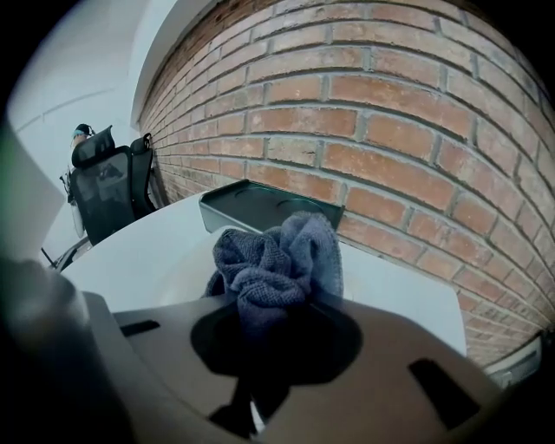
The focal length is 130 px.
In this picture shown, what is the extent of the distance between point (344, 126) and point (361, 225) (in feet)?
0.578

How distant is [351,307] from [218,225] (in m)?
0.227

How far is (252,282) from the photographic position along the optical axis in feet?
0.249

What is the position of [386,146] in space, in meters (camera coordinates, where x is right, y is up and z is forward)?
(0.157, 0.111, 0.148)

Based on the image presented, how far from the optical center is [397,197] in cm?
16.8

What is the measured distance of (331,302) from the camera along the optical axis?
0.074 metres

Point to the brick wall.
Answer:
[416, 113]

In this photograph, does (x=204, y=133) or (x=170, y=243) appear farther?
(x=204, y=133)

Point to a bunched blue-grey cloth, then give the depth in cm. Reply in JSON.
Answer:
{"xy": [276, 258], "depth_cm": 8.6}

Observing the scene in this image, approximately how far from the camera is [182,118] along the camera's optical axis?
390 mm

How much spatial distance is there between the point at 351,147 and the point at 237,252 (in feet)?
0.721

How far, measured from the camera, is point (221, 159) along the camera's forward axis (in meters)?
0.359

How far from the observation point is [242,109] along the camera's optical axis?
24.6 cm

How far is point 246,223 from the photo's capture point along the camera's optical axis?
0.618ft

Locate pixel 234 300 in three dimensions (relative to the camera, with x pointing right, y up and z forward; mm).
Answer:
(-29, -50, 73)

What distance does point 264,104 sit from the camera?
0.706 ft

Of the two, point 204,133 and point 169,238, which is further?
point 204,133

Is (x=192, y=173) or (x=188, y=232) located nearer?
(x=188, y=232)
